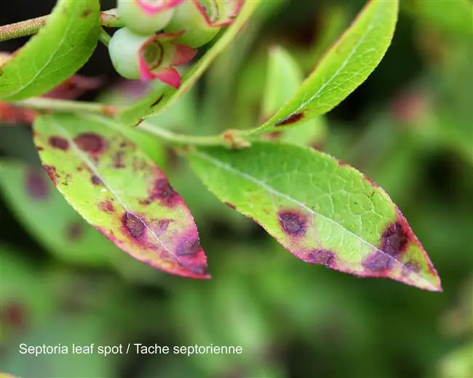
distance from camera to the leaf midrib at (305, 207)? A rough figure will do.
approx. 9 centimeters
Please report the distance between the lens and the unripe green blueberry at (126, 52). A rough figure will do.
approx. 8 centimeters
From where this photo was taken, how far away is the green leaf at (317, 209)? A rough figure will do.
approx. 9 centimeters
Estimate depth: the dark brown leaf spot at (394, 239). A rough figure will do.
approx. 9 centimeters
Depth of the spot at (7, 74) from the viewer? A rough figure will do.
approx. 9 centimeters
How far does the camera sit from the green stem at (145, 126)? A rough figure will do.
approx. 10 centimeters
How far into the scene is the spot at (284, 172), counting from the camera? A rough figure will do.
approx. 10 centimeters
